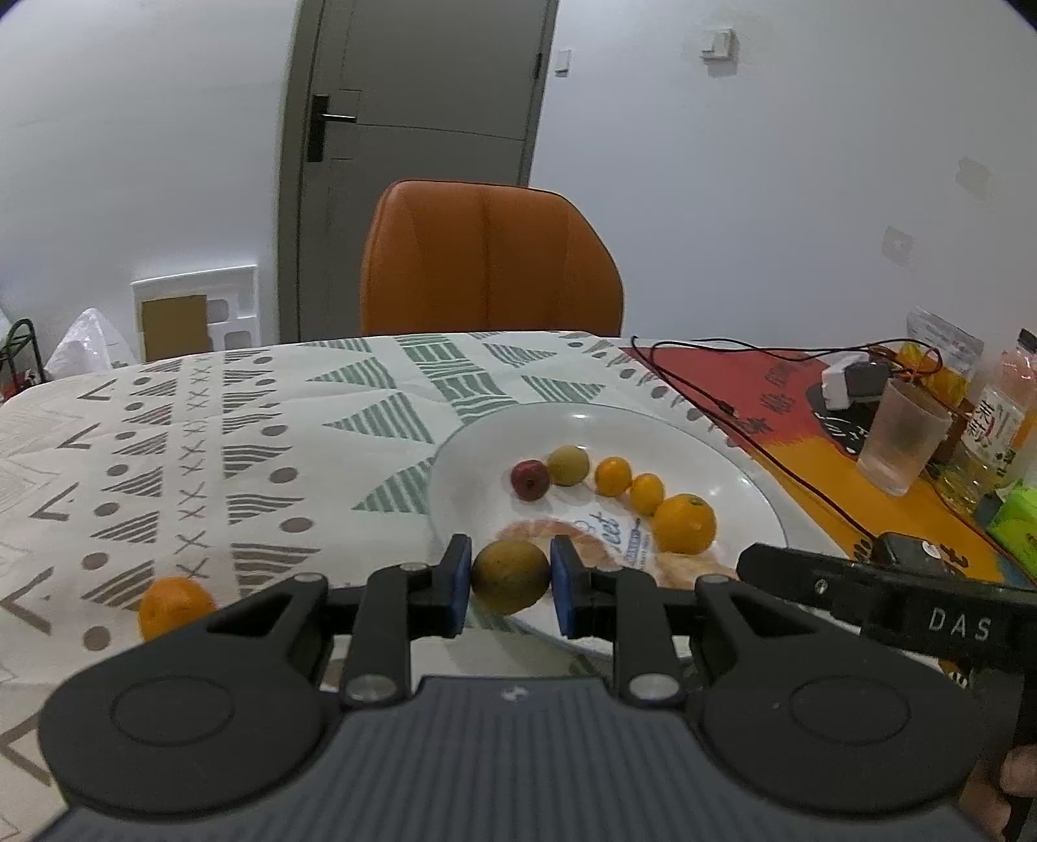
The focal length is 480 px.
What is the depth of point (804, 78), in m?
0.611
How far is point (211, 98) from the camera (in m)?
0.988
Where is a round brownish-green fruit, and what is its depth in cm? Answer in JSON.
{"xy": [509, 576], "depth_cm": 12.9}
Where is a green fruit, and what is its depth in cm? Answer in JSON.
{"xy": [569, 466], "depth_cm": 29.7}
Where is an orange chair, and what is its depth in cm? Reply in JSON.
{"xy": [490, 258], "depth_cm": 76.4}
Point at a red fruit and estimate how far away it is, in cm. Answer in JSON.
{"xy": [529, 479], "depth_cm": 28.1}
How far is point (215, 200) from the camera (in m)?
1.178
